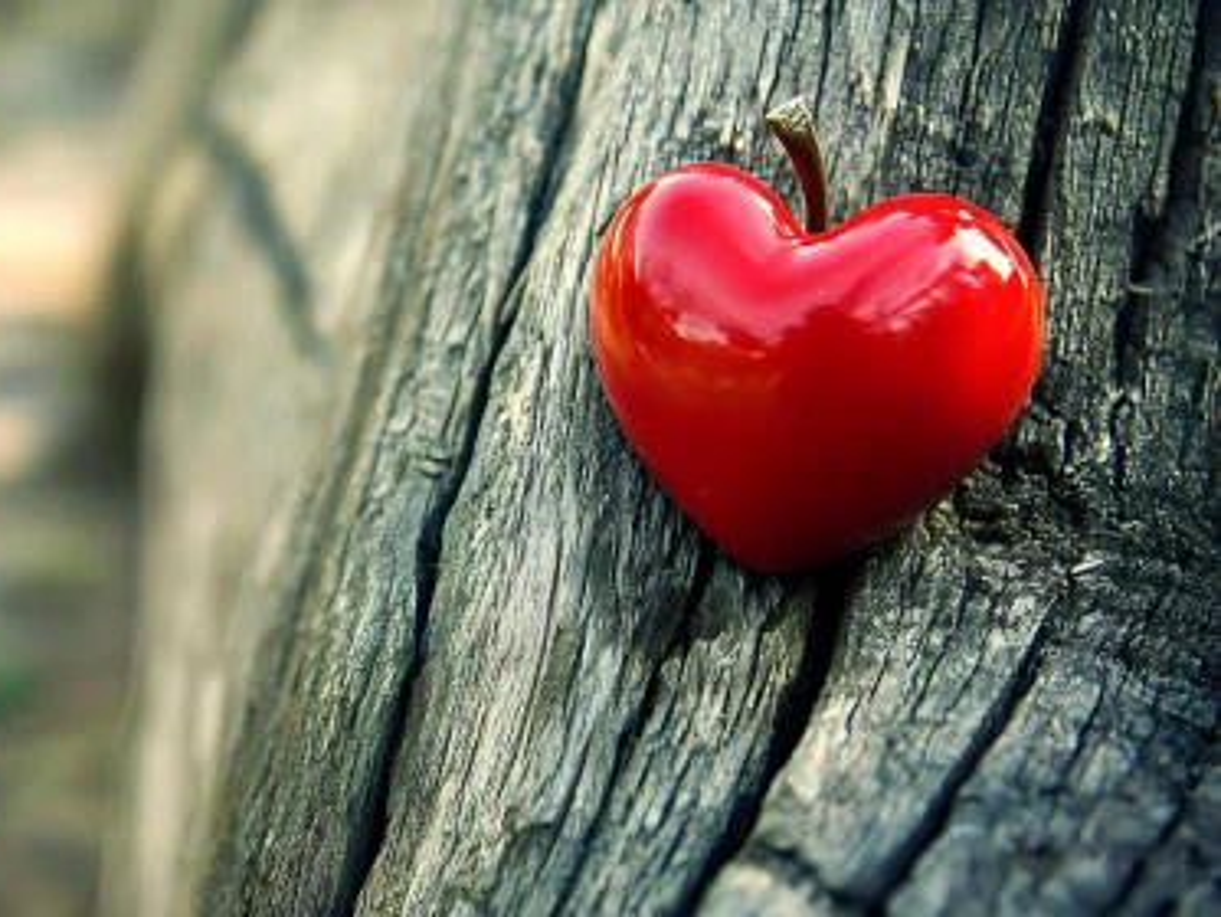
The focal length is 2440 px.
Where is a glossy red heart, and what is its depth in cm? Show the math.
Location: (810, 358)
Edges: (594, 338), (1036, 374)
Apparent span = √((1036 - 594)² + (374 - 338)²) = 443 px
True span ≈ 3.9 cm
Distance = focal length · true span / apparent span = 2440 · 3.9 / 443 = 21.5 cm
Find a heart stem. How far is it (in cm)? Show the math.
Location: (803, 158)
Edges: (787, 103), (823, 230)
Apparent span = √((823 - 787)² + (230 - 103)²) = 132 px
True span ≈ 1.2 cm
Distance = focal length · true span / apparent span = 2440 · 1.2 / 132 = 22.2 cm
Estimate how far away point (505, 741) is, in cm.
22.3
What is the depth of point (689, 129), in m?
0.25
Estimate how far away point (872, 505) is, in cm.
21.6
